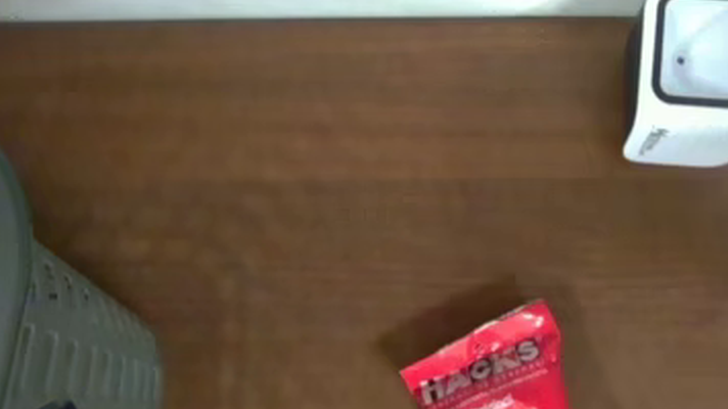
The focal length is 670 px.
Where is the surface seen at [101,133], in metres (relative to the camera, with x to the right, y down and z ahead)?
(-0.222, -0.060, 0.583)

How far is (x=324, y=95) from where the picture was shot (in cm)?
57.7

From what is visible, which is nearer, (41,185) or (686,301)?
(686,301)

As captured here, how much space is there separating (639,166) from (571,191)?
0.202ft

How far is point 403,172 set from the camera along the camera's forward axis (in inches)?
21.56

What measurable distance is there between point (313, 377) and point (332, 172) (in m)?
0.164

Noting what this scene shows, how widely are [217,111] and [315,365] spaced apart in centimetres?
23.2

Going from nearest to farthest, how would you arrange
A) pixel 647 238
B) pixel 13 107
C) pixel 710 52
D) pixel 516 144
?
pixel 710 52, pixel 647 238, pixel 516 144, pixel 13 107

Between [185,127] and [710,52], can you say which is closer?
[710,52]

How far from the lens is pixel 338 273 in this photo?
0.526 metres

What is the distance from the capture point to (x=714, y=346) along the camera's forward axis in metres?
0.480

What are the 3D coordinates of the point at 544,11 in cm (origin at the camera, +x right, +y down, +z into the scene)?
(16.2, -17.3, 58.1)

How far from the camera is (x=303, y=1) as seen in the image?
587 mm

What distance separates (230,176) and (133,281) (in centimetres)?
11.1

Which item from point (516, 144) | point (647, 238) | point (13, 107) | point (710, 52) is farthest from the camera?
point (13, 107)

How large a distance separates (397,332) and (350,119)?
183mm

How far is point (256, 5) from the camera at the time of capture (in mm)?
594

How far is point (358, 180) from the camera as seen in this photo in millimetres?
548

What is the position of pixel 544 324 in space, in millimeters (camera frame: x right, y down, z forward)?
(130, 85, 466)

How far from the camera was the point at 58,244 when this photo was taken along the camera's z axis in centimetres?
55.4

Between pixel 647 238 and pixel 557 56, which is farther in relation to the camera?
pixel 557 56

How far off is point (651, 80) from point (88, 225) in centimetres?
45.6

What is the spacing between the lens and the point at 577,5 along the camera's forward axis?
1.865 ft
